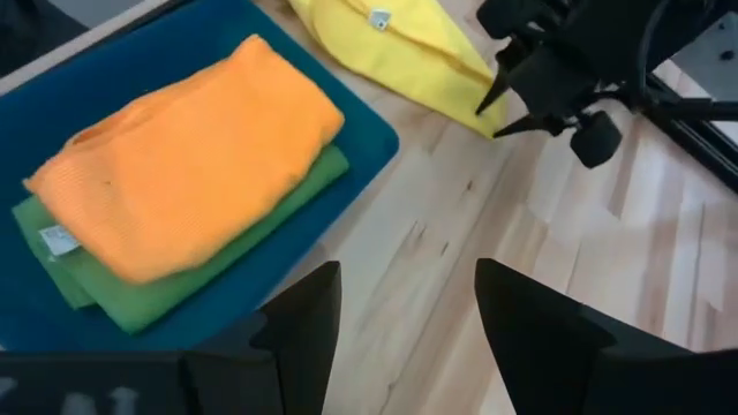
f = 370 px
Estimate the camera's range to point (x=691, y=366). 4.2cm
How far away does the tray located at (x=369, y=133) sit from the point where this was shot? 31.0cm
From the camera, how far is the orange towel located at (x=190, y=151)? 23.9cm
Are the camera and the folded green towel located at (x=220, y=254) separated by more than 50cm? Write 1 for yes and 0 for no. 0
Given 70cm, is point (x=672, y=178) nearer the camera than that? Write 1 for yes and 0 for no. 1
